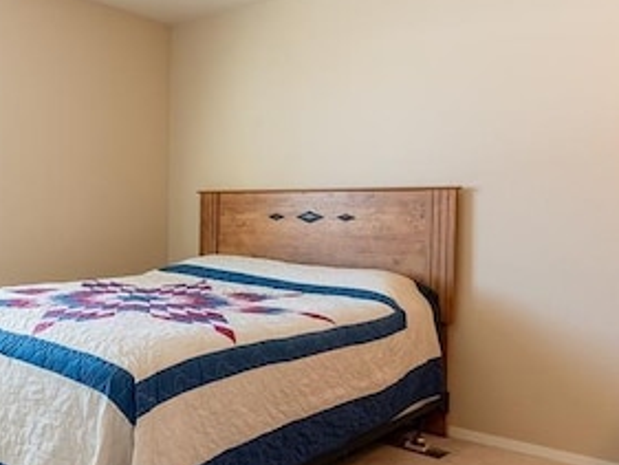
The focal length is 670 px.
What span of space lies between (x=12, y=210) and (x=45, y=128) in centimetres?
51

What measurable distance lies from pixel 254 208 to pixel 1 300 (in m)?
1.80

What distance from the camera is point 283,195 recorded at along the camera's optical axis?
3.83 meters

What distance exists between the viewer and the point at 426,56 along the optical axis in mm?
3466

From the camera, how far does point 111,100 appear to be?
13.2ft

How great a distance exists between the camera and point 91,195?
12.9 feet

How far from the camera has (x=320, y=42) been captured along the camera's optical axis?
381 centimetres

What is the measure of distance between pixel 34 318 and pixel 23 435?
1.43 ft

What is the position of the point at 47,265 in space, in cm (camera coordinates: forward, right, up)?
(367, -152, -19)

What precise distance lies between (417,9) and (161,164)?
1919 millimetres

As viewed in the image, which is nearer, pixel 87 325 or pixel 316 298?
pixel 87 325

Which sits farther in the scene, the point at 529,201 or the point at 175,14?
the point at 175,14

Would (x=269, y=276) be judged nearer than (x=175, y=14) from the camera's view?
Yes

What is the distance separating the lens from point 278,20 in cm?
397

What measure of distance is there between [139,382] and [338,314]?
3.69 feet

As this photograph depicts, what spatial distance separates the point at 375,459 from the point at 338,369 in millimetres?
760

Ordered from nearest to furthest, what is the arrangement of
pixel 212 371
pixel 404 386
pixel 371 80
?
1. pixel 212 371
2. pixel 404 386
3. pixel 371 80

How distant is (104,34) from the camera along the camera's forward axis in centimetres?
399

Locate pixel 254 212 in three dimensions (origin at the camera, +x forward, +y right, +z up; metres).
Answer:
(3.95, -0.34, 0.12)

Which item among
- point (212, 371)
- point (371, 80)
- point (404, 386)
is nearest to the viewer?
point (212, 371)

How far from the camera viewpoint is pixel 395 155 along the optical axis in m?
3.56

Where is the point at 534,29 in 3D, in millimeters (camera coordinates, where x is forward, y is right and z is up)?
(3195, 969, 906)

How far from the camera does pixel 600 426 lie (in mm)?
3070
